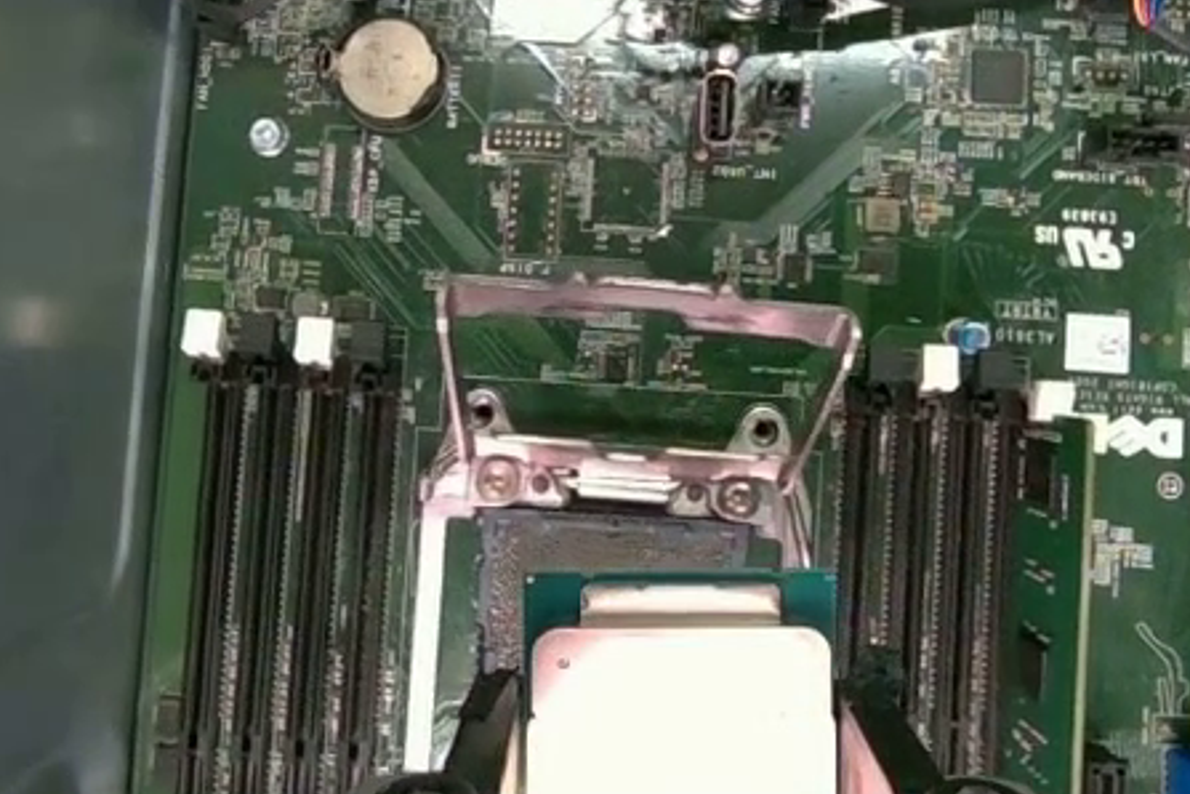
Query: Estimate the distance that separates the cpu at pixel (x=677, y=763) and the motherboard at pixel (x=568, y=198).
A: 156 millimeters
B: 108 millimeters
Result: B: 108 millimeters
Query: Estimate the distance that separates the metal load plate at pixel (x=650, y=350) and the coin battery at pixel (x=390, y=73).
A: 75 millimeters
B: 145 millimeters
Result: A: 75 millimeters
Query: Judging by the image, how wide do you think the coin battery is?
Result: 22 millimeters
